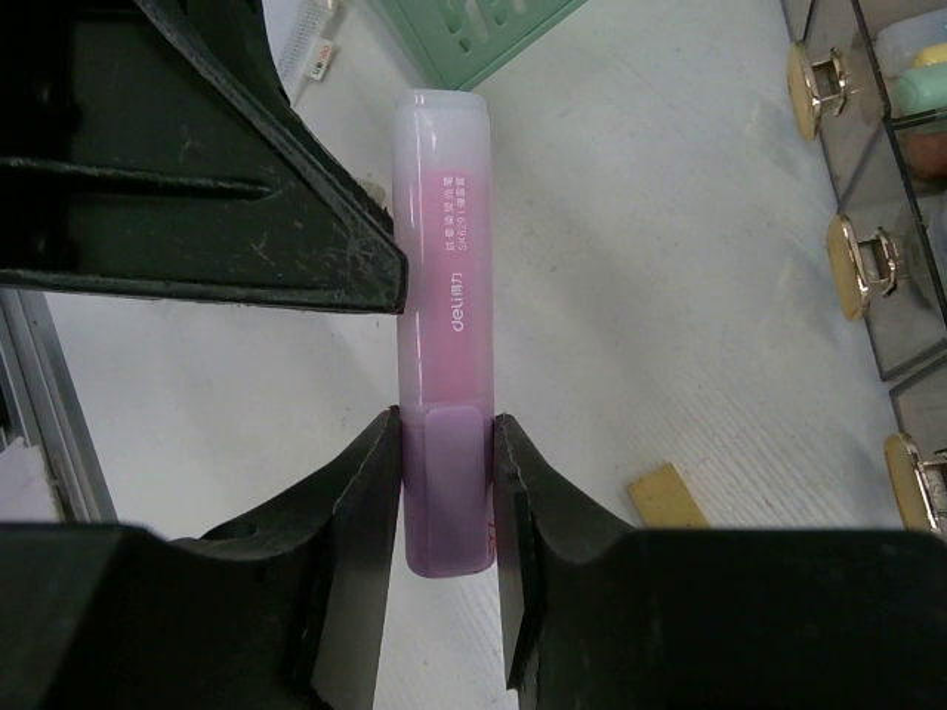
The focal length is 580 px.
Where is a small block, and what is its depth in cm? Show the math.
Position in the image: (662, 499)
Opposite edges: (644, 519), (689, 494)
Size in the image = sqrt((689 - 644)^2 + (519 - 494)^2) = 51 px
Physical size ≈ 2.1 cm
Depth = focal length * physical size / size in the image = 580 * 2.1 / 51 = 23.9 cm
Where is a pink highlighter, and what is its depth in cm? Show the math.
Position in the image: (441, 181)
Opposite edges: (440, 90), (447, 575)
Size in the image = sqrt((447 - 440)^2 + (575 - 90)^2) = 485 px
Physical size ≈ 11.4 cm
Depth = focal length * physical size / size in the image = 580 * 11.4 / 485 = 13.6 cm
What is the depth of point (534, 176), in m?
0.307
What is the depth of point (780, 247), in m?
0.256
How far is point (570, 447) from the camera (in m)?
0.266
